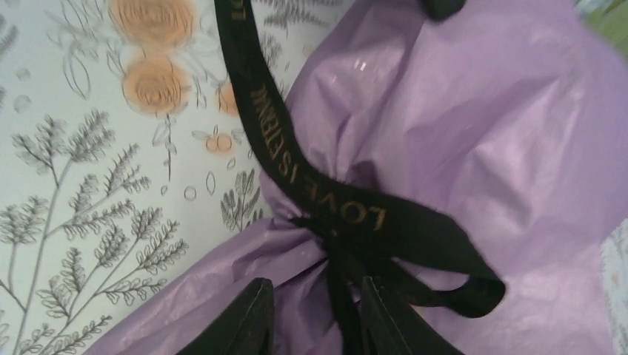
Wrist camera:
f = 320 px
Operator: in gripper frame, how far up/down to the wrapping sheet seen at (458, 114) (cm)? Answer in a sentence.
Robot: The TCP, moving up or down in the gripper's frame to center on the wrapping sheet seen at (458, 114), needs to go 4.1 cm up.
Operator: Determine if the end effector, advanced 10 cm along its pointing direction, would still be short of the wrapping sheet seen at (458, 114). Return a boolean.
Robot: False
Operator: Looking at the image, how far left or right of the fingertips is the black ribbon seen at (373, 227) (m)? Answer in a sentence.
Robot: The left/right displacement of the black ribbon seen at (373, 227) relative to the tool tip is 0.019 m right.
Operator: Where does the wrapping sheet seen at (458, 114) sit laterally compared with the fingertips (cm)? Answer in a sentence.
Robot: Measured left/right from the fingertips, the wrapping sheet seen at (458, 114) sits 5.4 cm right.
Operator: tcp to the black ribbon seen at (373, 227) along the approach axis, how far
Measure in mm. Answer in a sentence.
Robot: Measured along the approach axis, the fingertips are short of the black ribbon seen at (373, 227) by 31 mm.
